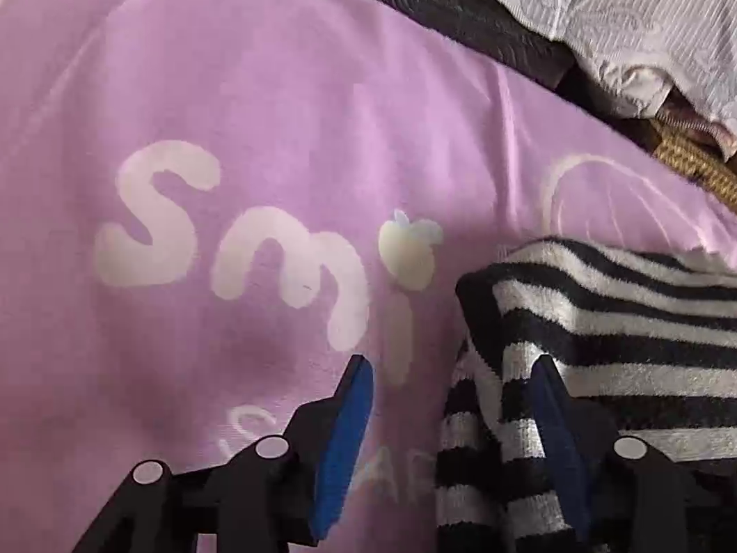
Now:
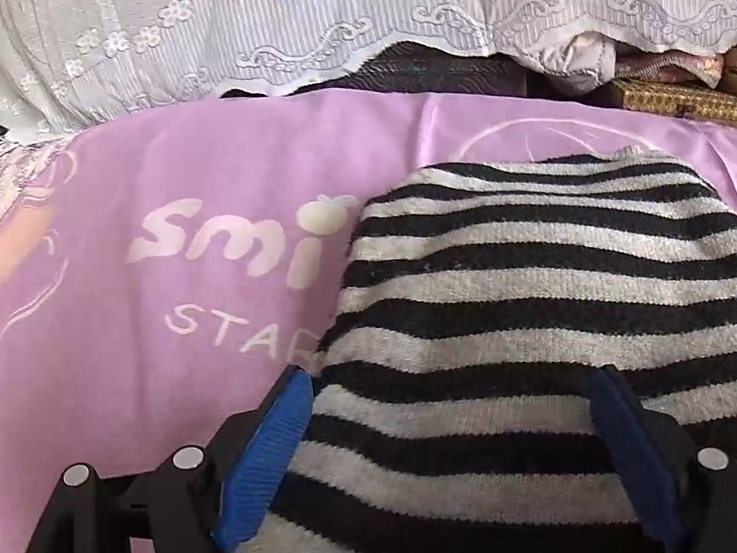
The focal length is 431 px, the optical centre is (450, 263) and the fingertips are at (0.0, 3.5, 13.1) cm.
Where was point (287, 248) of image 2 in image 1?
[374, 304]
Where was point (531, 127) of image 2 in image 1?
[611, 176]
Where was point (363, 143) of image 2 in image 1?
[441, 123]
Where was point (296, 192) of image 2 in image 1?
[367, 192]
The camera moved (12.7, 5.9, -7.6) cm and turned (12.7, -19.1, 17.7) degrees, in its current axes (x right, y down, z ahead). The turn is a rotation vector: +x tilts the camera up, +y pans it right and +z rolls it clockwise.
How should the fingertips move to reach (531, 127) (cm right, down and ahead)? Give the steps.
Match in image 1: (611, 176)
Lens distortion: small
With the camera's turn undone = (611, 176) rotated by (-12.7, 19.1, -17.7) degrees = (766, 189)
Disparity in x = 766 - 531 = 235 px
Pixels from centre = 766 - 450 = 316 px
Depth = (focal length · move right - pixels from centre · move ahead) / disparity = (431 · 12.7 - 316 · (-7.6)) / 235 = (5473.7 - (-2401.6)) / 235 = 7875.3 / 235 = 33.5 cm
Right of the camera ≈ 6.6 cm
Down from the camera ≈ -11.0 cm
Offset = (right, down, depth) - fingertips = (6.6, -11.0, 33.5) - (0.0, 3.5, 13.1) = (6.6, -14.5, 20.4) cm
Between the fingers? no
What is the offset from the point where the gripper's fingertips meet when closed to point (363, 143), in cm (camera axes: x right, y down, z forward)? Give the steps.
Match in image 1: (441, 123)
Lens distortion: small
With the camera's turn undone = (441, 123) rotated by (-12.7, 19.1, -17.7) degrees = (556, 206)
Disparity in x = 556 - 363 = 193 px
Pixels from centre = 556 - 450 = 106 px
Depth = (focal length · move right - pixels from centre · move ahead) / disparity = (431 · 12.7 - 106 · (-7.6)) / 193 = (5473.7 - (-805.6)) / 193 = 6279.3 / 193 = 32.5 cm
Right of the camera ≈ -6.8 cm
Down from the camera ≈ -9.4 cm
Offset = (right, down, depth) - fingertips = (-6.8, -9.4, 32.5) - (0.0, 3.5, 13.1) = (-6.8, -12.9, 19.4) cm
Between the fingers? no
